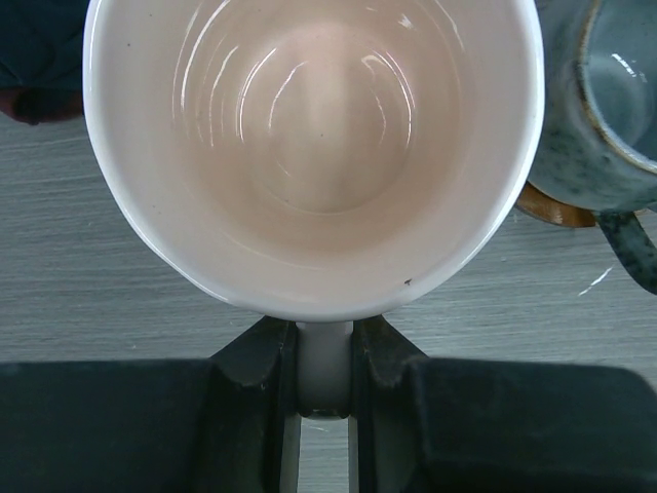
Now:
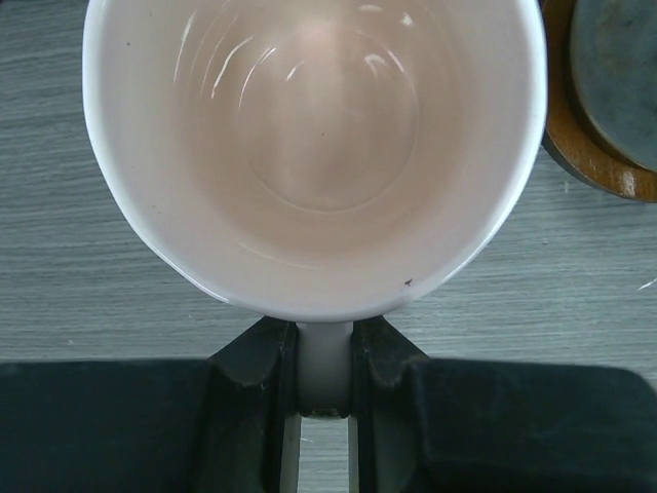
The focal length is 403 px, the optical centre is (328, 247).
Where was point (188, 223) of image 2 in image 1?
moved
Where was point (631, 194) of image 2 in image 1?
[560, 222]
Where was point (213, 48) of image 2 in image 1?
moved
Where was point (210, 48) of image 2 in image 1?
moved
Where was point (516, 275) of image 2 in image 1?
[484, 286]
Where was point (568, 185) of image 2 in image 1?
[516, 217]
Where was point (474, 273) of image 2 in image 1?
[452, 285]
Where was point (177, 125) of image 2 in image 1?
moved
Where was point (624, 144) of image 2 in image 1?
[537, 183]
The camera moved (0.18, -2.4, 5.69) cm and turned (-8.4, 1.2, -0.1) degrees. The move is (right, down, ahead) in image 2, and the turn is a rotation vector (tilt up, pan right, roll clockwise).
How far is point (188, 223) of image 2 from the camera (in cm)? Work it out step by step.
In image 1: it moved, so can't triangulate
Estimated depth ≈ 9.7 cm
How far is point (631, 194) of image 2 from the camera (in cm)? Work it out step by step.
In image 1: (560, 222)
Lens distortion: small
Without the rotation = (560, 222) rotated by (8.4, -1.2, 0.1) degrees = (553, 163)
Shift in x = 553 - 631 = -78 px
Pixels from centre = 553 - 328 = 225 px
Depth = (focal length * move right - pixels from centre * move ahead) / shift = (403 * 0.18 - 225 * 5.69) / (-78) = (72.54 - 1280.25) / (-78) = -1207.71 / (-78) = 15.5 cm
